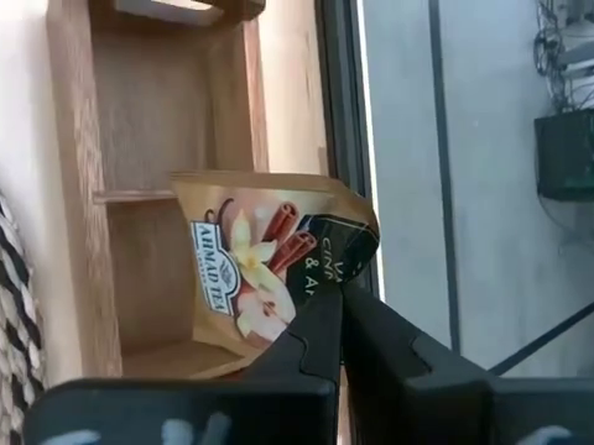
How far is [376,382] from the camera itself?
7.0 cm

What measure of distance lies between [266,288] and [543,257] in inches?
100.88

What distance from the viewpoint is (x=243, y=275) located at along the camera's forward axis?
0.124 meters

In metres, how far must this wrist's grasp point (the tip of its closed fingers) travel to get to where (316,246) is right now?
0.014

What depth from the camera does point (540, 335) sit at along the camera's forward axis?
2.219 meters

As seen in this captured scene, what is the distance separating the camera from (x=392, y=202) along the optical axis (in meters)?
1.516

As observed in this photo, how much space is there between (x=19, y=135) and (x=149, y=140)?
51 mm

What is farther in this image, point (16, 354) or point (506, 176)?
point (506, 176)

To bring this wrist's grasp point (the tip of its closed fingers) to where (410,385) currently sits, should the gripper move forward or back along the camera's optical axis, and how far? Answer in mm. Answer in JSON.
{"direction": "back", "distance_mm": 53}

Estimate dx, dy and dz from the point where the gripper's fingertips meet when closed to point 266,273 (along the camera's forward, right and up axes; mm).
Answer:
(11, -21, 4)

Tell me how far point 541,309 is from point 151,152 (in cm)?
255.4

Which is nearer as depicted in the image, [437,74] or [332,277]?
[332,277]

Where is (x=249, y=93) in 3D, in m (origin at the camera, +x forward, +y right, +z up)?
(0.177, -0.021, 0.057)

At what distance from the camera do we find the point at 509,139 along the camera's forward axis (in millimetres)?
2033

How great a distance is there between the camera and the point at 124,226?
0.185 meters

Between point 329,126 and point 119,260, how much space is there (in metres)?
0.152

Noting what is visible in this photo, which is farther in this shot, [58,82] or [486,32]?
[486,32]

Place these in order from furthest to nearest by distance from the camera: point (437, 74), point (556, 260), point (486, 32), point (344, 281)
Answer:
point (556, 260) > point (486, 32) > point (437, 74) > point (344, 281)

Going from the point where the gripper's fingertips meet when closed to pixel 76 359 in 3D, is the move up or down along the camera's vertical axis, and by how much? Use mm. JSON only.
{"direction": "down", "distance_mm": 42}

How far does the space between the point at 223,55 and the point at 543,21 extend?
2.757 metres

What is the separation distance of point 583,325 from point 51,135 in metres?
3.181

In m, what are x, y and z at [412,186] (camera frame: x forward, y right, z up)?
(1.586, 0.458, 0.144)

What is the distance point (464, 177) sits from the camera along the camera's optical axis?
70.69 inches

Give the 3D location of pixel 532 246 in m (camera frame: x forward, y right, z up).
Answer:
(2.174, 1.292, -0.132)

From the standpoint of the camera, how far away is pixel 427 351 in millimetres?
66

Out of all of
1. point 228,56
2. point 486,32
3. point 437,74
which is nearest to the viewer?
point 228,56

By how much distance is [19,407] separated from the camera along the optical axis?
0.536 ft
